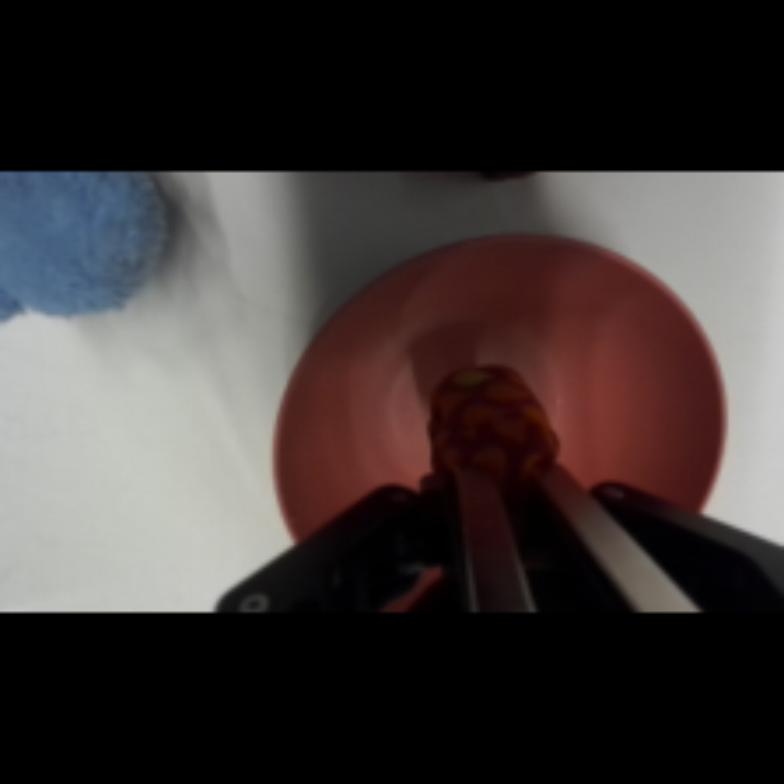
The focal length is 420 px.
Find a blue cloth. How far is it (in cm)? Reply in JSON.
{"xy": [78, 239], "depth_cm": 13.0}
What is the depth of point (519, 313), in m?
0.19
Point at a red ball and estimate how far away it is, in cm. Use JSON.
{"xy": [491, 421], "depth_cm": 12.1}
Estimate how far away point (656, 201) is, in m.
0.19
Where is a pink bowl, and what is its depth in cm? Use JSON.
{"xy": [603, 351], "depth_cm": 18.7}
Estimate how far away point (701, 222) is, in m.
0.19
